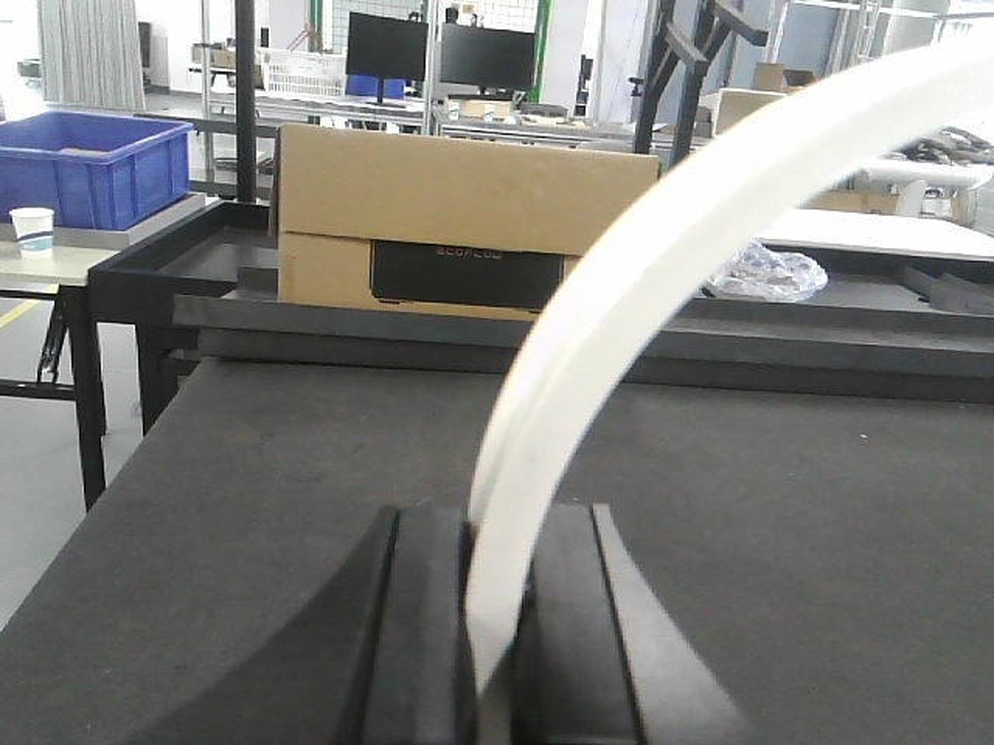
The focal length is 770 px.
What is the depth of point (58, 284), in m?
1.27
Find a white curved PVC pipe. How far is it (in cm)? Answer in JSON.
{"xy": [654, 264], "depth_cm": 8.0}
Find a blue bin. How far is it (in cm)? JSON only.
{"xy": [87, 163], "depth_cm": 136.9}
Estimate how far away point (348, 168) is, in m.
0.89
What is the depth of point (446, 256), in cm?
93.5
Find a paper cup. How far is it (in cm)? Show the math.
Location: (33, 228)
Edges: (31, 207), (31, 250)
Span in the image = 250 − 207 = 43 px
Actual span ≈ 7.4 cm
Depth = focal length × actual span ÷ span in the image = 770 × 7.4 ÷ 43 = 132.5 cm
